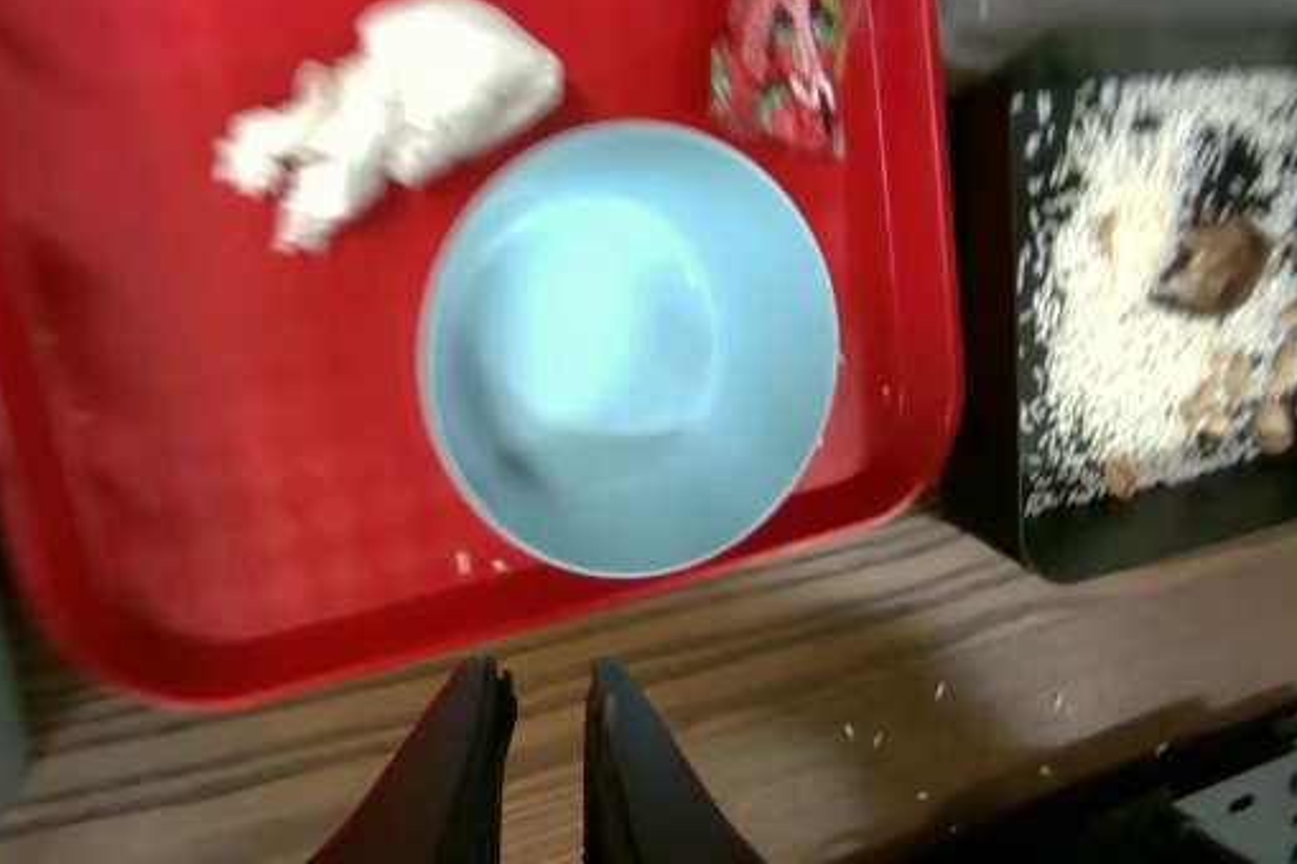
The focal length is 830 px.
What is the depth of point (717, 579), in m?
0.289
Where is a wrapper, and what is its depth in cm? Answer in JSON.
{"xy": [791, 39], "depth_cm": 26.5}
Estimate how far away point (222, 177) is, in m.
0.224
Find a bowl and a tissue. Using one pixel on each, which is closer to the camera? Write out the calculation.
Bowl: pixel (630, 342), depth ≈ 26.3 cm
Tissue: pixel (391, 103), depth ≈ 20.6 cm
Comparison: 20.6 < 26.3
Closer: tissue
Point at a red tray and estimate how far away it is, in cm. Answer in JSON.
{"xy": [115, 457], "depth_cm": 22.4}
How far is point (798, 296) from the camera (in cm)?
23.8
